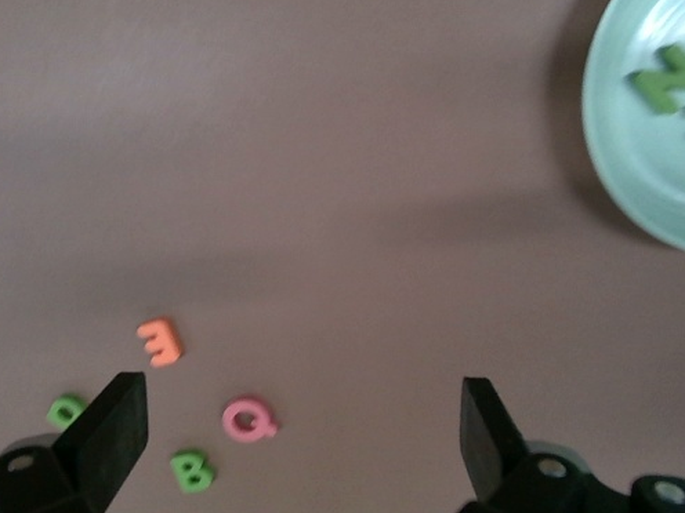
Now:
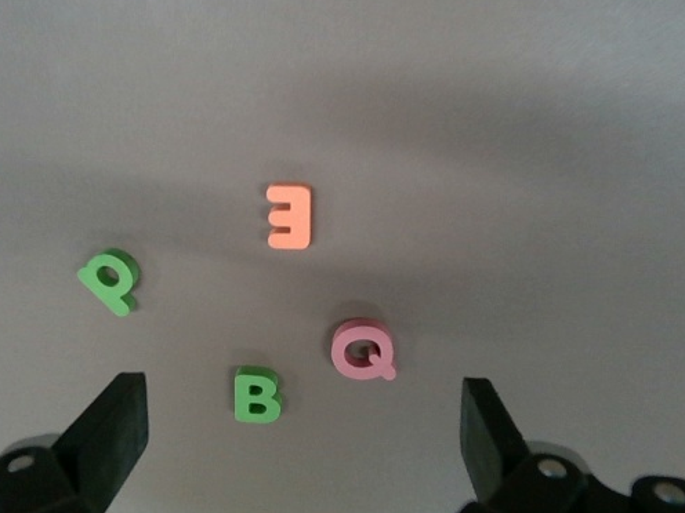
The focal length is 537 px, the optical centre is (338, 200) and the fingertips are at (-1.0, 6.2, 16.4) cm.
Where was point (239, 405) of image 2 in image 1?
[180, 481]
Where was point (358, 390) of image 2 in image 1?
[253, 450]
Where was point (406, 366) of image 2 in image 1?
[284, 422]
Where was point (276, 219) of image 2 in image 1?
[151, 346]
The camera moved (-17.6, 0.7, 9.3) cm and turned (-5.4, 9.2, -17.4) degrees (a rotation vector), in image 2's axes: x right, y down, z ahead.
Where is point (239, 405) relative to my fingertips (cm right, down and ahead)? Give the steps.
Match in image 1: (180, 481)
Lens distortion: small
Corrected for the turn = (180, 481) rotated by (5.4, -9.2, 17.4) degrees = (17, 364)
Parallax in x = 17 - 239 = -222 px
Pixels from centre = 17 - 338 = -321 px
Depth = (focal length * move right - pixels from centre * move ahead) / parallax = (537 * (-17.6) - (-321) * 9.3) / (-222) = (-9451.2 - (-2985.3)) / (-222) = -6465.9 / (-222) = 29.1 cm
Right of the camera = (x - centre x) * depth / focal length = (239 - 338) * 29.1 / 537 = -5.4 cm
Down from the camera = (y - centre y) * depth / focal length = (405 - 200) * 29.1 / 537 = 11.1 cm
From the fingertips = (right, down, depth) - fingertips = (-5.4, 11.1, 29.1) - (-1.0, 6.2, 16.4) = (-4.4, 4.9, 12.7) cm
Between the fingers? no
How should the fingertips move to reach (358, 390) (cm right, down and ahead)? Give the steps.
Match in image 1: (253, 450)
Lens distortion: small
Corrected for the turn = (253, 450) rotated by (5.4, -9.2, 17.4) degrees = (102, 352)
Parallax in x = 102 - 358 = -256 px
Pixels from centre = 102 - 338 = -236 px
Depth = (focal length * move right - pixels from centre * move ahead) / parallax = (537 * (-17.6) - (-236) * 9.3) / (-256) = (-9451.2 - (-2194.8)) / (-256) = -7256.4 / (-256) = 28.3 cm
Right of the camera = (x - centre x) * depth / focal length = (358 - 338) * 28.3 / 537 = 1.1 cm
Down from the camera = (y - centre y) * depth / focal length = (390 - 200) * 28.3 / 537 = 10.0 cm
From the fingertips = (right, down, depth) - fingertips = (1.1, 10.0, 28.3) - (-1.0, 6.2, 16.4) = (2.1, 3.8, 11.9) cm
Between the fingers? no
